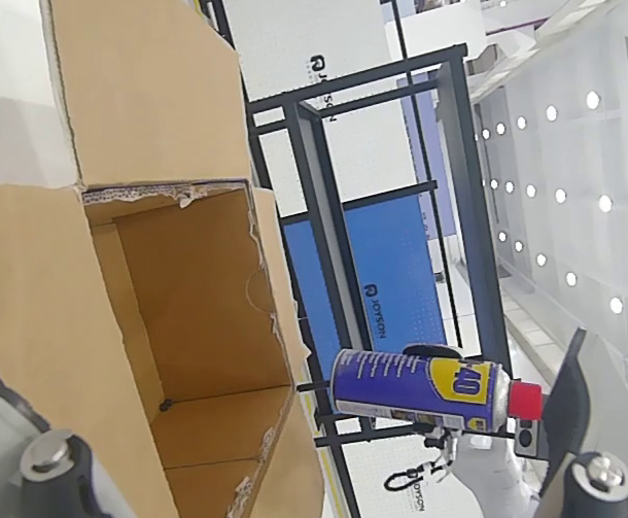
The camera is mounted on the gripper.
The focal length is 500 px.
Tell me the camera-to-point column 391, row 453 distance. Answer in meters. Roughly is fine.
3.0 m
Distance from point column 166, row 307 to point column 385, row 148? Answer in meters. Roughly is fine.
2.7 m
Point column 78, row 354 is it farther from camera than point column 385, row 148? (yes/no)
no
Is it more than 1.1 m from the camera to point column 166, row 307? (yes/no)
no
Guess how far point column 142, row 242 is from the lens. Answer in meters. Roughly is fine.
0.5 m
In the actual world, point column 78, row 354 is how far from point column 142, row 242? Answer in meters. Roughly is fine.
0.4 m
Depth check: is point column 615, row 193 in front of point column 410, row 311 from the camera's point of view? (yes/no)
no
